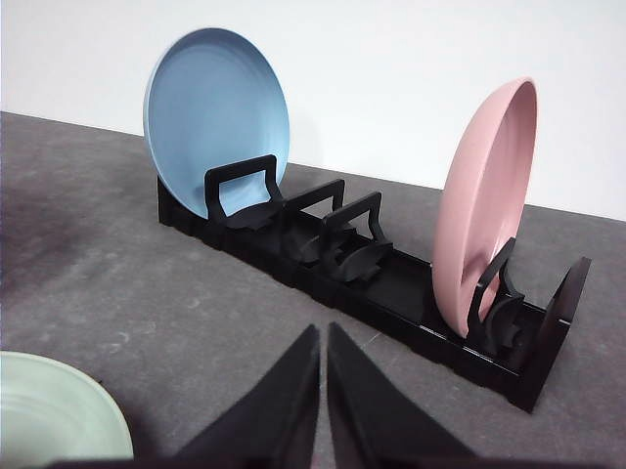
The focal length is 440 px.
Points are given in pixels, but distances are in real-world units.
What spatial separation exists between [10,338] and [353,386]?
1.050 ft

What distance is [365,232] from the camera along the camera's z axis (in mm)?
548

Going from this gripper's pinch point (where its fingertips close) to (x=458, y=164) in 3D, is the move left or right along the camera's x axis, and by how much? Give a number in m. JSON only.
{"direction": "right", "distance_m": 0.085}

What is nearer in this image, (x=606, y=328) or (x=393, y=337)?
(x=393, y=337)

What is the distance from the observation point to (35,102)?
79.2 cm

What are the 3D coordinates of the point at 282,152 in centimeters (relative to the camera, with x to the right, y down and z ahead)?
(-4.8, -10.1, 55.2)

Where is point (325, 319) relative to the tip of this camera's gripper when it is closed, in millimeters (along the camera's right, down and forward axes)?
(3, 44, 255)

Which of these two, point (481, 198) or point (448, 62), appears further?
point (448, 62)

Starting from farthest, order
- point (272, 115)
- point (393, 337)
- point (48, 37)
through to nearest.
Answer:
1. point (48, 37)
2. point (272, 115)
3. point (393, 337)

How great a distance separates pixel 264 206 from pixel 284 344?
215 mm

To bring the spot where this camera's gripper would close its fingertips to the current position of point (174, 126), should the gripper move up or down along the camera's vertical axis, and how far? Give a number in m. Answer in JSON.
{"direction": "up", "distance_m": 0.137}

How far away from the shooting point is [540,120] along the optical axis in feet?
2.144

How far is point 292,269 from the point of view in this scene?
406 millimetres

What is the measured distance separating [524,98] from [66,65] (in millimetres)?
741

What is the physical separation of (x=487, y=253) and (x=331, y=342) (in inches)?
13.62

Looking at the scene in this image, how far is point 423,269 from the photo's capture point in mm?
452

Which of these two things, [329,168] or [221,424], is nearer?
[221,424]

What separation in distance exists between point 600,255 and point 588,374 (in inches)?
10.80

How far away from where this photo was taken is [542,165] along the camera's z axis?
68.1 cm

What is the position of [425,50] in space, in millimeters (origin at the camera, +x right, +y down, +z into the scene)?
(152, -266, 642)

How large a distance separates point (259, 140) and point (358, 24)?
9.86 inches

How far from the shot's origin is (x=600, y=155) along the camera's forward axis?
660 millimetres

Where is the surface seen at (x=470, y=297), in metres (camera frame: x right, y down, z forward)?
(0.114, 0.049, 0.335)

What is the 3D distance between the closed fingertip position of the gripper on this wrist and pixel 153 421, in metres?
0.195

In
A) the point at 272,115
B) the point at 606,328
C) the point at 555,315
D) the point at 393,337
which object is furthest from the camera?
the point at 272,115

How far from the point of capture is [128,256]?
1.394 ft

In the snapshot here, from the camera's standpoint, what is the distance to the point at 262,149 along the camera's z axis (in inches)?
21.44
